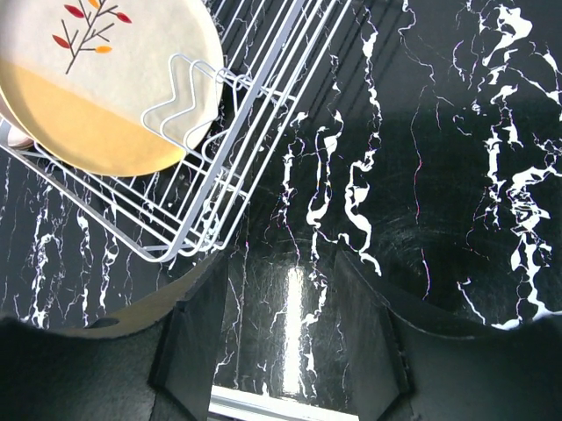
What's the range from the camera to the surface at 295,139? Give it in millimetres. Approx. 368 millimetres.
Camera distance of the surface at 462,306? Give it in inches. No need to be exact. Approx. 11 inches.
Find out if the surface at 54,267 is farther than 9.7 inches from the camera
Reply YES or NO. YES.
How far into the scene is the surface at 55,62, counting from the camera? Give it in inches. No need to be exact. Approx. 11 inches.
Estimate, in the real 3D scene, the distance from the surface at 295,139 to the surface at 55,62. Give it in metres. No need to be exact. Approx. 0.23 metres.
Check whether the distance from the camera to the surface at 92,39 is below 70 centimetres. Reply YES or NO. YES.
